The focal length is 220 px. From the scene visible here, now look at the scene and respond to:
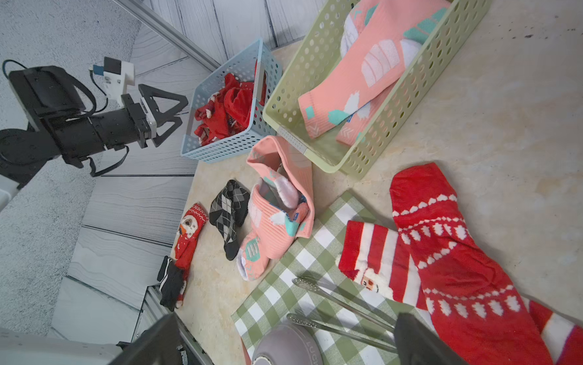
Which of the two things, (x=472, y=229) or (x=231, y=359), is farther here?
(x=231, y=359)

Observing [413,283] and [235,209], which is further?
[235,209]

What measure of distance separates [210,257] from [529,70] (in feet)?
2.055

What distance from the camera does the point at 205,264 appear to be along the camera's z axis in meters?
0.553

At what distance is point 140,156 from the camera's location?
2.125 feet

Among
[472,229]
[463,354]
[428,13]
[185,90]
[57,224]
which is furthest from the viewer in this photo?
[185,90]

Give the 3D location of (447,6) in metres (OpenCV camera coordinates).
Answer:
(0.188, -0.198, 0.280)

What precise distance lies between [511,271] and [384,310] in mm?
134

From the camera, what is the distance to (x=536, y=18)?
0.878 ft

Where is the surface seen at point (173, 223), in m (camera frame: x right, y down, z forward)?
(-0.399, 0.130, 0.738)

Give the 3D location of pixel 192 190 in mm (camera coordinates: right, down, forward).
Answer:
(-310, 24, 686)

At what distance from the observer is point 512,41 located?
0.276m

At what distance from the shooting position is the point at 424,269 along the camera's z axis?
9.54 inches

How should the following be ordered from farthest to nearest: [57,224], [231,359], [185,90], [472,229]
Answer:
1. [185,90]
2. [57,224]
3. [231,359]
4. [472,229]

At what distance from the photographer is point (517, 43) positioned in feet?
0.893

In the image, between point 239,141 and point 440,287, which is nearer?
point 440,287

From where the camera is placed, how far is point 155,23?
0.627m

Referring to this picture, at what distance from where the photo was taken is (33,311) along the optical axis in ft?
1.685

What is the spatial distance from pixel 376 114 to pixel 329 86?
0.146 m

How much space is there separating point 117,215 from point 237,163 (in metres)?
0.386

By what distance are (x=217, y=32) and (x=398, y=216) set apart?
0.656 metres

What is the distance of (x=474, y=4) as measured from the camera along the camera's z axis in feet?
0.887

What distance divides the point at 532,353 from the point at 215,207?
0.536 metres
